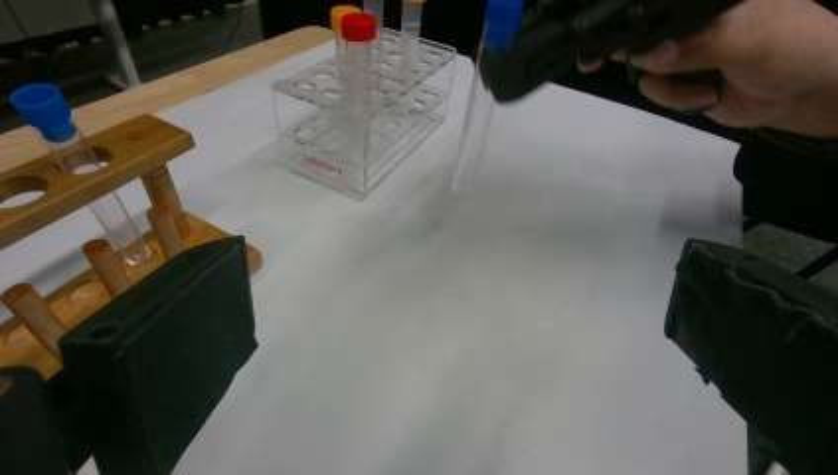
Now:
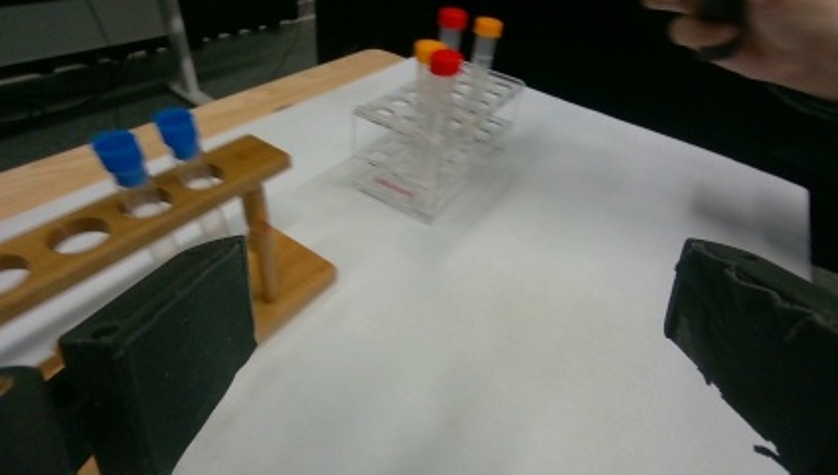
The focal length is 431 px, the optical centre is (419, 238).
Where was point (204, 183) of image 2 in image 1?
[92, 168]
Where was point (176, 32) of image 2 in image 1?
[109, 20]
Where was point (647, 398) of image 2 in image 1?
[581, 359]
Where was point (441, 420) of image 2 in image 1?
[370, 400]
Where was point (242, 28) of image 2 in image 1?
[184, 14]
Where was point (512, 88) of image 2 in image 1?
[444, 55]
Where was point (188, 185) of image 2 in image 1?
[73, 171]
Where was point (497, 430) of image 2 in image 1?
[428, 404]
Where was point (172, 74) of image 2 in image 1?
[110, 65]
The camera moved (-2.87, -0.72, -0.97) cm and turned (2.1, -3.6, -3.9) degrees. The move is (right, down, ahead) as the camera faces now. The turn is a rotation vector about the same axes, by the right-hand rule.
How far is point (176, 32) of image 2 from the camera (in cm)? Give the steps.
In image 1: (109, 20)
Lens distortion: small
Without the rotation = (109, 20) rotated by (-2.1, 3.6, 3.9) degrees = (167, 29)
Shift in x = 167 - 176 = -9 px, too small to triangulate
Depth by eye ≈ 150.8 cm
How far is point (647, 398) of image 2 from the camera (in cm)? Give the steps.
In image 1: (581, 359)
Lens distortion: small
Without the rotation = (581, 359) rotated by (-2.1, 3.6, 3.9) degrees = (605, 392)
Shift in x = 605 - 647 = -42 px
Pixels from centre = 605 - 419 = 186 px
Depth = (focal length * move right - pixels from centre * move ahead) / shift = (431 * (-2.87) - 186 * (-0.97)) / (-42) = (-1236.97 - (-180.42)) / (-42) = -1056.55 / (-42) = 25.2 cm
